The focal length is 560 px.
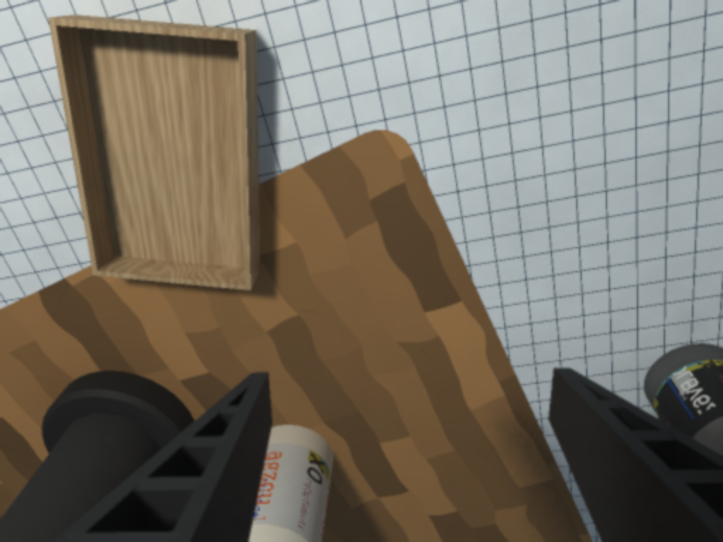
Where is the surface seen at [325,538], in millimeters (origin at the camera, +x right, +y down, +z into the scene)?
(-25, 186, 389)

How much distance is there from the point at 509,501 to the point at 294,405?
15.4cm

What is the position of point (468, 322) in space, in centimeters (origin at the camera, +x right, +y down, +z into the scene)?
(5.7, 2.8, 30.0)

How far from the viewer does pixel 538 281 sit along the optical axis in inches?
11.26

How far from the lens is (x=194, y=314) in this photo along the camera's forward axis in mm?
309

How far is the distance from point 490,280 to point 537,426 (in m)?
0.104

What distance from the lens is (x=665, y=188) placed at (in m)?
0.259

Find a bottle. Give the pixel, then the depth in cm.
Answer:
[293,487], 30.2 cm

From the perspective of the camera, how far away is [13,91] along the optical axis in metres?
0.259

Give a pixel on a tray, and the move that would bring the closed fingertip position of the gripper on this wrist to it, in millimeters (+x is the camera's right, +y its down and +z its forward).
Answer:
(164, 147), offset (-104, -86, 138)

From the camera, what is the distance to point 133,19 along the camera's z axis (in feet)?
0.790

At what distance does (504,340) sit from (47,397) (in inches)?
10.95

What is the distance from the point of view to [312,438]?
1.110ft

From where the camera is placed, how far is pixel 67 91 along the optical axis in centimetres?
23.6

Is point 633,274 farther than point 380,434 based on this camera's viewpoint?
No

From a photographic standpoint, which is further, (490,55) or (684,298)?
(684,298)

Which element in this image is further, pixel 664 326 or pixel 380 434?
pixel 380 434

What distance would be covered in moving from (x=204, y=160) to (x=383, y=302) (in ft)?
0.379

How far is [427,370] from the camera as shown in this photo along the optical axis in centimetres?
31.6
